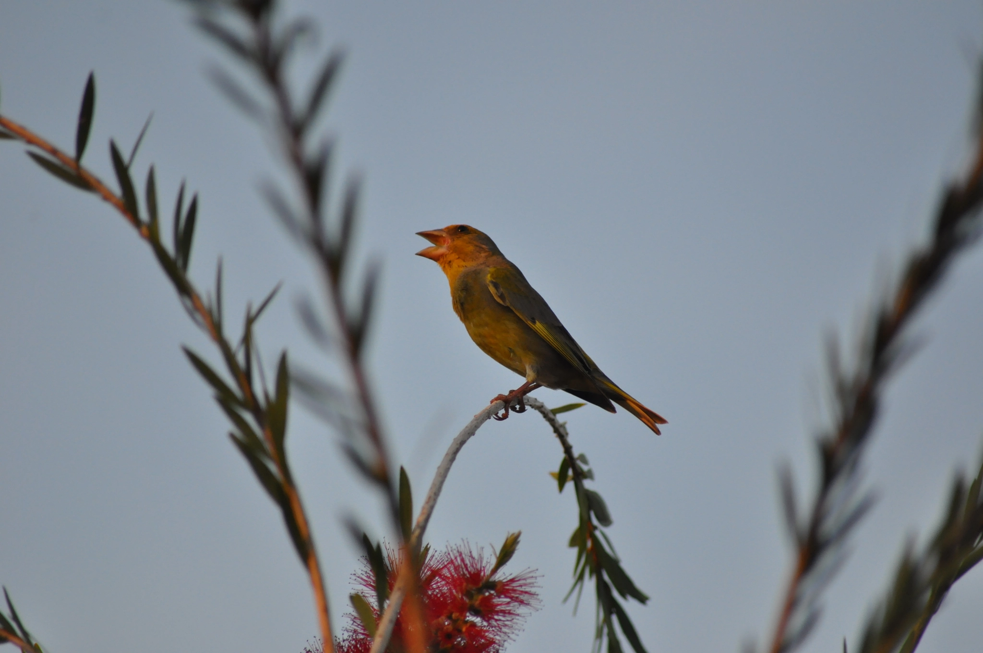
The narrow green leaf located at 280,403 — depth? 52 centimetres.
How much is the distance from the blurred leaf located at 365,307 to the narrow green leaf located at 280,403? 9 centimetres.
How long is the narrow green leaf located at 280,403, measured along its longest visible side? 5 centimetres.
